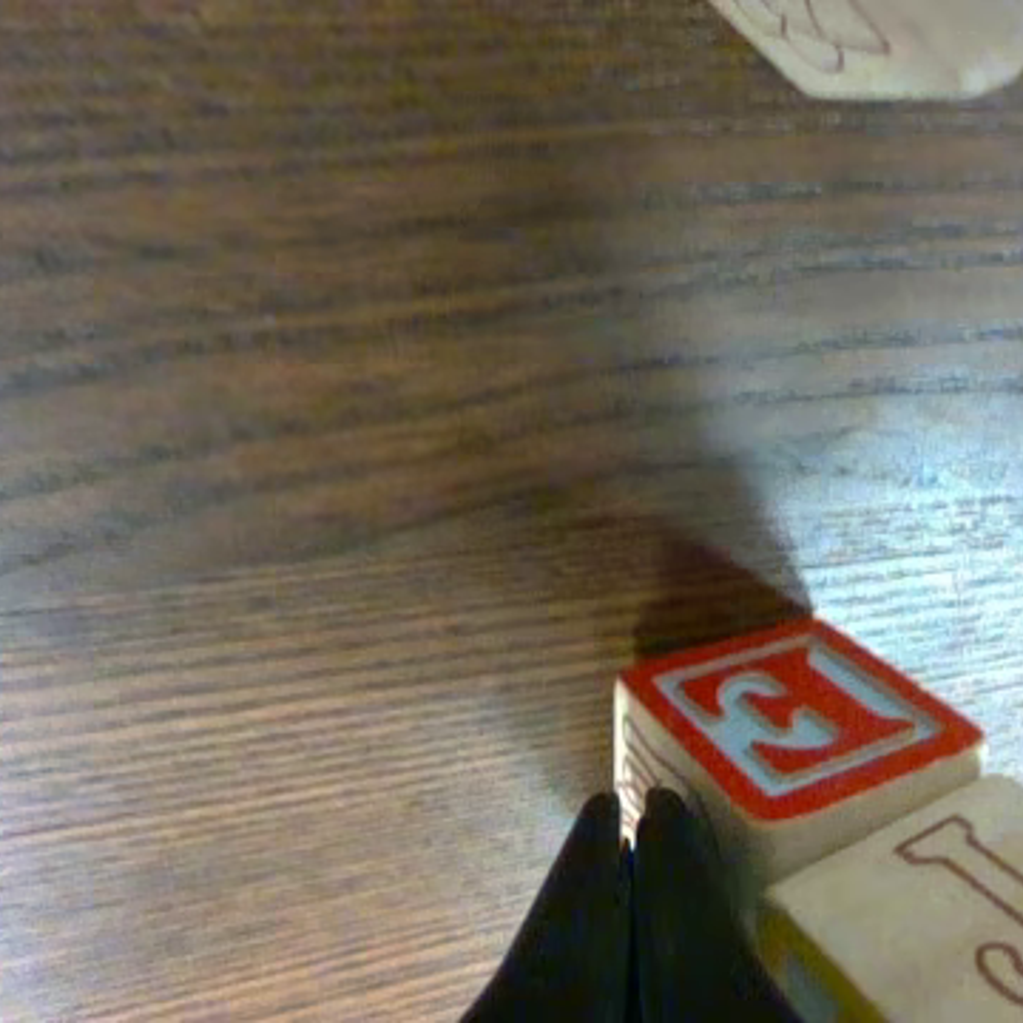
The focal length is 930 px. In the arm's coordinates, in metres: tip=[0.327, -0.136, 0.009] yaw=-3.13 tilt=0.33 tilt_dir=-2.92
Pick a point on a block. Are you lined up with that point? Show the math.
Block: pixel (984, 919)
Spot straight below the gripper: (581, 728)
Gap right in the image ≈ 0.023 m
Gap up in the image ≈ 0.006 m (measured parallel to the ground, though from here the point appears below the landing spot)
Image right, in the arm's axes = (cos(yaw), sin(yaw)) = (cos(-3.13), sin(-3.13)) = (-1.000, -0.012)
Image up, in the arm's axes = (-sin(yaw), cos(yaw)) = (0.012, -1.000)
Move = gap right * image right + gap up * image up = 0.023 * (-1.000, -0.012) + 0.006 * (0.012, -1.000) = (-0.023, -0.006) m
New position = tip + move = (0.327, -0.136) + (-0.023, -0.006) = (0.304, -0.142) m
Distance to move = sqrt((-0.023)^2 + (-0.006)^2) = 0.024 m
Lined up (within 0.02 m)? 0.024 >= 0.02, so no
